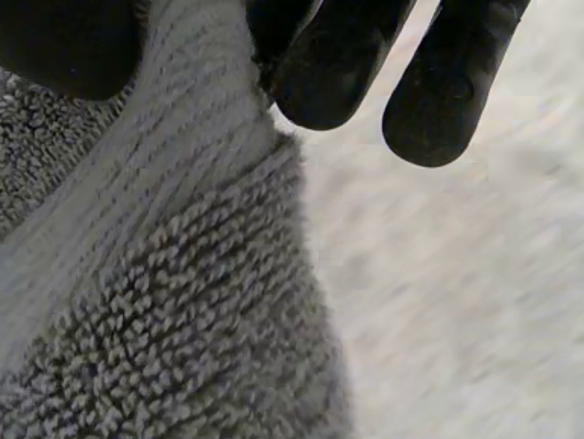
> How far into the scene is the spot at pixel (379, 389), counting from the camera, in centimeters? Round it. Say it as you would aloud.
Fifty-four centimetres
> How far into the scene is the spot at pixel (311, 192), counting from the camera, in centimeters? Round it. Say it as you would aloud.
Fifty-eight centimetres
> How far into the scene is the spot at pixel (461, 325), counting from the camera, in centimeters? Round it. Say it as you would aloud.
Fifty-four centimetres
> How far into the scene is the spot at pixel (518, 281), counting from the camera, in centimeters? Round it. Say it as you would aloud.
Fifty-four centimetres
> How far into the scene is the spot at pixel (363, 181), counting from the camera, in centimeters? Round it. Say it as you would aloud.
Fifty-seven centimetres
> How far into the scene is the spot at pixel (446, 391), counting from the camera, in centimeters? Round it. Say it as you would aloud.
Fifty-three centimetres
